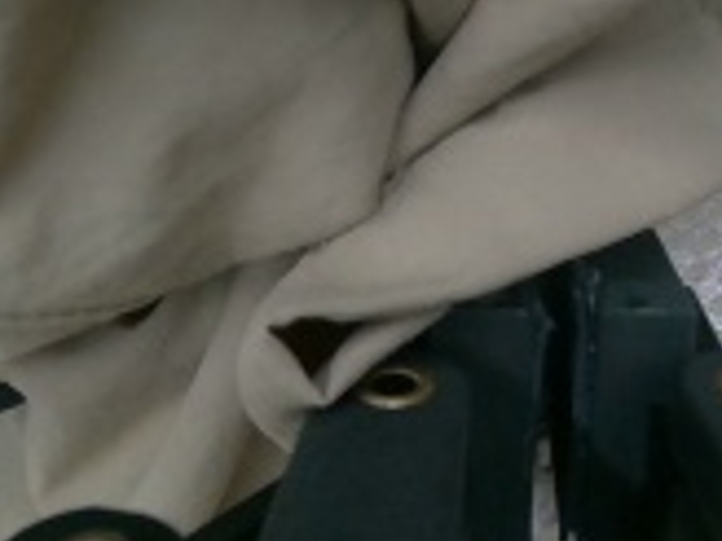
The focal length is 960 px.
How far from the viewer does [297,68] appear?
0.254 ft

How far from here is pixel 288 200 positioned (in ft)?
0.26

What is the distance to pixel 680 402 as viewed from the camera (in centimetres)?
6.9

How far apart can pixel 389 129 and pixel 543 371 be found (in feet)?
0.09

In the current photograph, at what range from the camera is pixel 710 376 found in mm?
70

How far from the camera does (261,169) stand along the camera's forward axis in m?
0.08

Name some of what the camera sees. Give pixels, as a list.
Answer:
- garment (165, 46)

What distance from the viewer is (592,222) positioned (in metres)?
0.08

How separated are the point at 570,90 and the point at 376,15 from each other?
17 mm

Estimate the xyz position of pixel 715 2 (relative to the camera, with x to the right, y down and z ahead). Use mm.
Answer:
(32, -24, 81)

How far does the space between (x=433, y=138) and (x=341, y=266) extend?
0.01 m

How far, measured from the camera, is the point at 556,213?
0.08 meters

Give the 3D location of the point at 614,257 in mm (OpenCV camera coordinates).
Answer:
(22, -1, 82)

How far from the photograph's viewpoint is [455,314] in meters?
0.08
